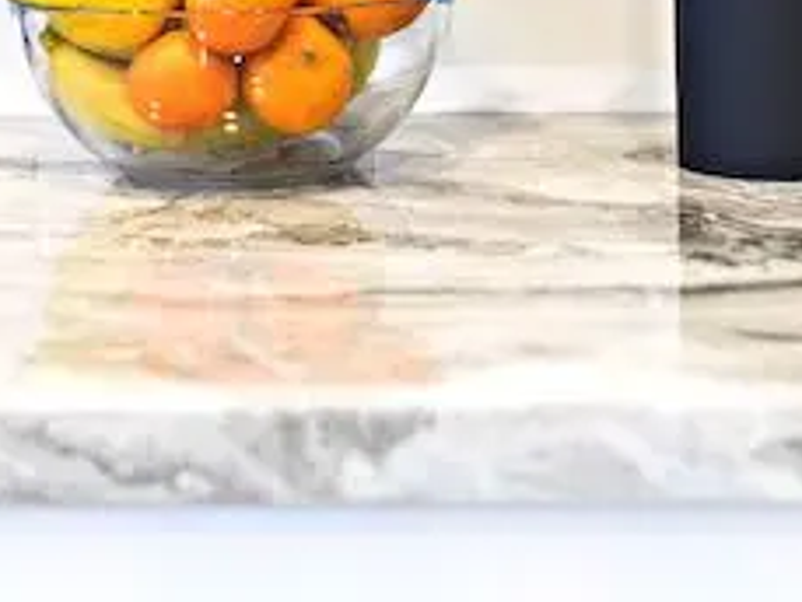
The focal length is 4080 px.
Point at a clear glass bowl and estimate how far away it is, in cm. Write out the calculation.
Pixel: (239, 131)
Opposite edges: (40, 92), (425, 82)
Size in the image = sqrt((425 - 40)^2 + (92 - 82)^2) = 385 px
True size ≈ 19.6 cm
Depth = focal length * true size / size in the image = 4080 * 19.6 / 385 = 207.7 cm
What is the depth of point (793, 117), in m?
2.085
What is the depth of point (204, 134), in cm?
205.9
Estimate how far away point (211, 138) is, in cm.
206.1
